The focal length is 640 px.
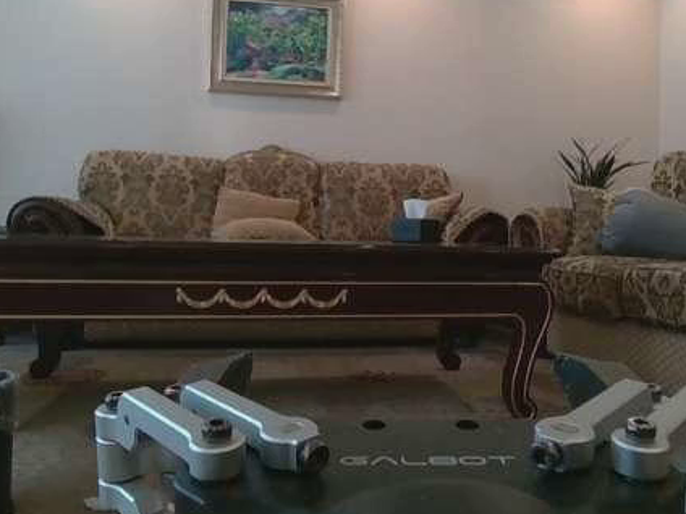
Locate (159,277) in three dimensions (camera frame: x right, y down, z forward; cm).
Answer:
(-47.7, 5.1, 168.1)

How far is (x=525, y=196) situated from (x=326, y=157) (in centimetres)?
130.5

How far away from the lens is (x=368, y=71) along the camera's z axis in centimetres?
389.3

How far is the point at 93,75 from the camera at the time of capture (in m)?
3.679

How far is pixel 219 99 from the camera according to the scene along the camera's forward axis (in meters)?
3.783

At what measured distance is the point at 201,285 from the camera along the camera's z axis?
5.577ft

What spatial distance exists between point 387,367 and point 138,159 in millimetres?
1847

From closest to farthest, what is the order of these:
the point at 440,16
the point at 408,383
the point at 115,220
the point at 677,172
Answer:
the point at 408,383
the point at 677,172
the point at 115,220
the point at 440,16

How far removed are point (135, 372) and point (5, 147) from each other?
76.48 inches

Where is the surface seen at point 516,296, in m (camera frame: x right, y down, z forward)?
(0.507, 0.115, 1.833)

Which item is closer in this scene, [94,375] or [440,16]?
[94,375]

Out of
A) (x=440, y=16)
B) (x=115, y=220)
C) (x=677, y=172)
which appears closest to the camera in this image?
(x=677, y=172)

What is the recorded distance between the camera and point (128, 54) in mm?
3702

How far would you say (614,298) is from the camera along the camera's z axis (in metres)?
2.150

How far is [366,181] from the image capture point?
359.0 cm

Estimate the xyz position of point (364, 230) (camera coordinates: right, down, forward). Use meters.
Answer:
(0.124, -0.152, 3.550)

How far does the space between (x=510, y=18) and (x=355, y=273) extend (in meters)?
2.965

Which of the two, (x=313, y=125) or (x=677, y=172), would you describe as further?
(x=313, y=125)

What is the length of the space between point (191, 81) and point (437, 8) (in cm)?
160.8

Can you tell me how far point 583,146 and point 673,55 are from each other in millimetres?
864

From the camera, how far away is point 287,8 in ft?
12.459

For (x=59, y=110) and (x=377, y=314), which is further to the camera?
(x=59, y=110)

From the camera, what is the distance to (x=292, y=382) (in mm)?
2317
